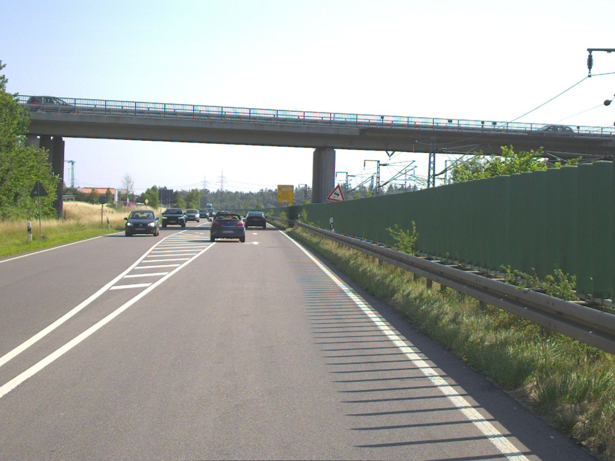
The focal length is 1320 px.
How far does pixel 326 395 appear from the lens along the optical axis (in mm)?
11019

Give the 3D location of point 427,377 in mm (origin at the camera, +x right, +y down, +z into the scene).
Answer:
(1134, 1379, 12507)

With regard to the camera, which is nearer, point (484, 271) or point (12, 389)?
point (12, 389)

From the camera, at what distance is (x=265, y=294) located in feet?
79.7

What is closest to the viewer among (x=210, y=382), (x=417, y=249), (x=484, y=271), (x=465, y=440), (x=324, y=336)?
(x=465, y=440)

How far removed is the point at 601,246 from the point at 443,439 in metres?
3.58

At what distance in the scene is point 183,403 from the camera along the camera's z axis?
10.5m

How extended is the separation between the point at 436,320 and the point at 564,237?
4821mm

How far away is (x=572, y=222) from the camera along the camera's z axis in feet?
42.2

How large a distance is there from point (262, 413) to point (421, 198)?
17.2 m

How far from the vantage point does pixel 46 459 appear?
8162mm

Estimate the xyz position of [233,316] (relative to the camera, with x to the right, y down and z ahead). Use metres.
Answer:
(-1.08, 1.25, 19.29)

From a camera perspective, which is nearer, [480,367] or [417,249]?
[480,367]

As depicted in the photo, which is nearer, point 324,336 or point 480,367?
point 480,367

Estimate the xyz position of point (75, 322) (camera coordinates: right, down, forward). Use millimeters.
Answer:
(-3172, 1247, 17987)

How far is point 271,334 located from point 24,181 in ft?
166

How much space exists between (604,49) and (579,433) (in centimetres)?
3616

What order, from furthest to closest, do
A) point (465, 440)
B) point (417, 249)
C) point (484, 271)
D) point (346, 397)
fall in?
point (417, 249) > point (484, 271) > point (346, 397) > point (465, 440)

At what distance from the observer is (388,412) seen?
33.5 feet

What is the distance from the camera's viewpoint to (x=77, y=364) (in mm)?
13017

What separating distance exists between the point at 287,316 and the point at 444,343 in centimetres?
393

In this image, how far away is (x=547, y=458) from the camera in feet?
27.7

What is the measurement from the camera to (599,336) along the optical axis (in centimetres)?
1069
